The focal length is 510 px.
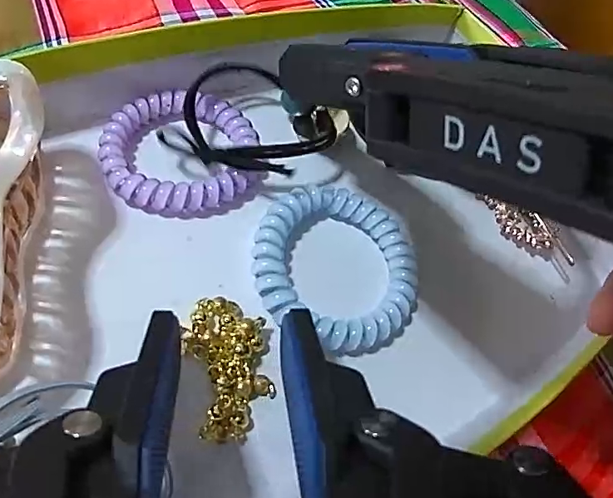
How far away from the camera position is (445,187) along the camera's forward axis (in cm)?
19.2

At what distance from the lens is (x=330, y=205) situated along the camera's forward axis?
166mm

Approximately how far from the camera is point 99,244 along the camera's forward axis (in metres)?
0.140

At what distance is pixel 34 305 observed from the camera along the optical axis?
0.409 feet

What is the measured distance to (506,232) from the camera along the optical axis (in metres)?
0.188

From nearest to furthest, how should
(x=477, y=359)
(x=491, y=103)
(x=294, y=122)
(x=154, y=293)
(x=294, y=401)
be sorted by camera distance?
(x=491, y=103) < (x=294, y=401) < (x=154, y=293) < (x=477, y=359) < (x=294, y=122)

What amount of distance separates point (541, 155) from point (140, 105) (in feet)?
0.443

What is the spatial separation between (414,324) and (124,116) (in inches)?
4.54

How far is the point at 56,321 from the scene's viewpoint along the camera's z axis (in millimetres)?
125

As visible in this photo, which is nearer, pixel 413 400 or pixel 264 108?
pixel 413 400

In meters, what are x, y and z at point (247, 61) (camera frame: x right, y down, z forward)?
(-0.021, -0.068, 0.177)

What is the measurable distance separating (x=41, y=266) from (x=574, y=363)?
0.156 metres

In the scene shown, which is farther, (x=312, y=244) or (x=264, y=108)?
(x=264, y=108)

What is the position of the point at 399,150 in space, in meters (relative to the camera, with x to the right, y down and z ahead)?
(0.017, -0.017, 0.088)

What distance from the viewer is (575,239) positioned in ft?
0.656

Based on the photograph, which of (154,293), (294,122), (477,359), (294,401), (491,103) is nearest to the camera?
(491,103)

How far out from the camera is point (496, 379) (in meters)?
0.157

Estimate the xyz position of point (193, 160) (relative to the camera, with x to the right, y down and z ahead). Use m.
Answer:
(-0.037, -0.029, 0.163)

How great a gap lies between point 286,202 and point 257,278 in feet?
0.092

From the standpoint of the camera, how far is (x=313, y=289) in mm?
153

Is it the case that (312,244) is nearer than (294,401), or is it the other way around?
(294,401)

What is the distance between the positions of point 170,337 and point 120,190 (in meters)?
0.060

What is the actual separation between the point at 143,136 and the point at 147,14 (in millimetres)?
70
